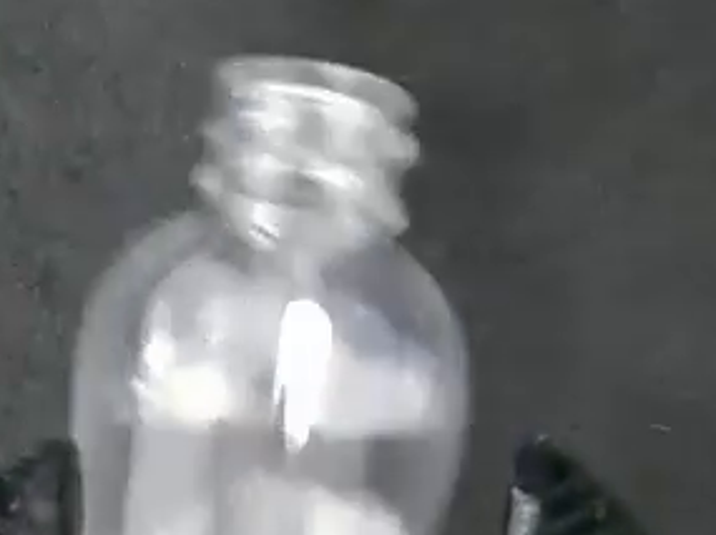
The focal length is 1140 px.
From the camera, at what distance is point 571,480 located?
0.412 ft

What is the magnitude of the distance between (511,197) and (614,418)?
3.4 cm

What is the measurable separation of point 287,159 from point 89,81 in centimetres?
2.4

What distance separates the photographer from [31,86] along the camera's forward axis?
125mm

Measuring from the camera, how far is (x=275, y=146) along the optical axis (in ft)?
0.41

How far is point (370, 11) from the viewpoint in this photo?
0.13 metres

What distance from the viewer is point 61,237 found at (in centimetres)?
13.3

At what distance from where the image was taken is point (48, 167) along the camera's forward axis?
0.13 m

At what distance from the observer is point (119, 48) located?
0.12 metres

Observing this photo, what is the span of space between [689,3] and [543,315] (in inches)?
1.50

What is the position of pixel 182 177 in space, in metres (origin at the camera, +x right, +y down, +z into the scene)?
(-0.020, -0.011, 0.131)

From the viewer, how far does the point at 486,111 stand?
5.22 inches

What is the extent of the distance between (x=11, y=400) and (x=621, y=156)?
7.9 cm

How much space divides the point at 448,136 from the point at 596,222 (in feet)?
0.07

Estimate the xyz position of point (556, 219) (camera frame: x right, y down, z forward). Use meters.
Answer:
(0.023, -0.005, 0.139)

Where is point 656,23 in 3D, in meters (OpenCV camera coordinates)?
(0.031, -0.026, 0.131)

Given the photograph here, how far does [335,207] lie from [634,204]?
0.120 feet

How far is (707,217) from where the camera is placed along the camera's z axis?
0.14 metres
